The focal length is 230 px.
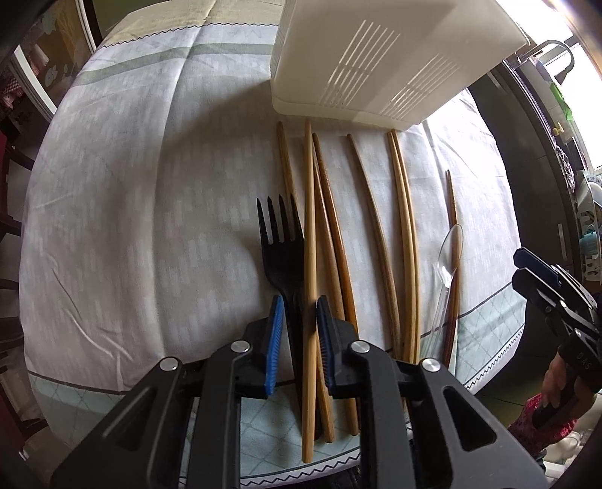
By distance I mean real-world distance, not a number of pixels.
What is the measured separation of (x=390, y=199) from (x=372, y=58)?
0.11 m

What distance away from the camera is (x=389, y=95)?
0.13 metres

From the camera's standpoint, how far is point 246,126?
14.7cm

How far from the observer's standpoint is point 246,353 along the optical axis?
0.08 m

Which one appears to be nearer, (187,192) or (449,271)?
(187,192)

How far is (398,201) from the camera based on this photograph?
0.17 metres

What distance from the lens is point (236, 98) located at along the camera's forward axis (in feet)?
0.49

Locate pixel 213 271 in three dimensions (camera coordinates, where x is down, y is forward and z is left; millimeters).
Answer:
(14, 129, 50)

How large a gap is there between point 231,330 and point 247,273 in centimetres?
3.6

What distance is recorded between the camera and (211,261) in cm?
12.9

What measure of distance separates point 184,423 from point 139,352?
8.4cm

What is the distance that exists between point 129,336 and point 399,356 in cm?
18.8

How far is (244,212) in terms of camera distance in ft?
0.46

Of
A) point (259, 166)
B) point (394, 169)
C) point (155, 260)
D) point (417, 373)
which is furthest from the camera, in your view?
point (394, 169)

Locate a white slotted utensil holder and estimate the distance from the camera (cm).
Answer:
[380,56], 9.5 cm

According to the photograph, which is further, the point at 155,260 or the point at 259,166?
the point at 259,166

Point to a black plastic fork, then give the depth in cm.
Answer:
(283,248), 13.6 cm

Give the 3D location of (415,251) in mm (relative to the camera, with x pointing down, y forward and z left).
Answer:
(4, 162, -90)

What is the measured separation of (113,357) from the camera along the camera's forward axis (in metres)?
0.10

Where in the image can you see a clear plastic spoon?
(448, 260)
